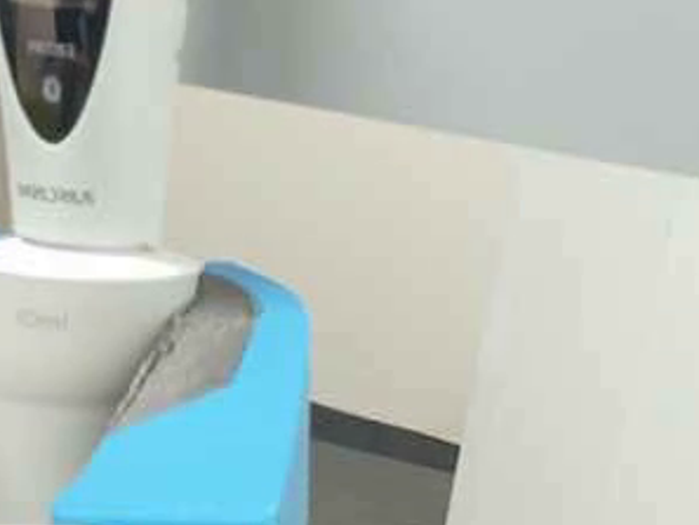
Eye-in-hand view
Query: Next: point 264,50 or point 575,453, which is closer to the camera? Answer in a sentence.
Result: In this photo, of point 264,50 and point 575,453, the one closer to the camera is point 264,50.
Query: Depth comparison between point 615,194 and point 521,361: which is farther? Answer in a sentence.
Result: Given point 615,194 and point 521,361, the farther one from the lens is point 521,361.
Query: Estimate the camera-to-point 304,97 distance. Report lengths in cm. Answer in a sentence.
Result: The range from the camera to point 304,97 is 19.1 centimetres.
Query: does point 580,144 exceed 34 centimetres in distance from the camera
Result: no
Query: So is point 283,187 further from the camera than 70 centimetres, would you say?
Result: yes
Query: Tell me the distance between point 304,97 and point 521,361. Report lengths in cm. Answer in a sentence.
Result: The vector from point 304,97 to point 521,361 has a length of 27.9 centimetres.
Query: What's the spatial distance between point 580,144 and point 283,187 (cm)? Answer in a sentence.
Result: Taking depth into account, point 580,144 and point 283,187 are 84.7 centimetres apart.
